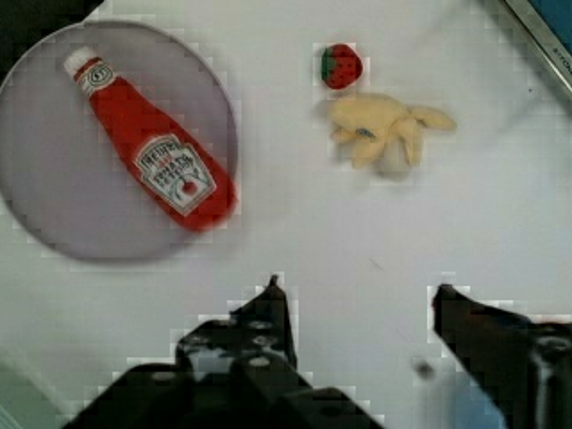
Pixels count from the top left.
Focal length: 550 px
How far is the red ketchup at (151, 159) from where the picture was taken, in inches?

Roughly 19.1 inches from the viewpoint.

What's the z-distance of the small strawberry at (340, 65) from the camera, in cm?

That's 54.5 centimeters.

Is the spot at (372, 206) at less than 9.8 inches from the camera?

no

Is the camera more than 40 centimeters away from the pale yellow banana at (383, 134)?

yes

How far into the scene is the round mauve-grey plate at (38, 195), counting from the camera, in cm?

It's roughly 52.6 centimeters from the lens.

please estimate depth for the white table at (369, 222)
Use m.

Maybe 0.565 meters.

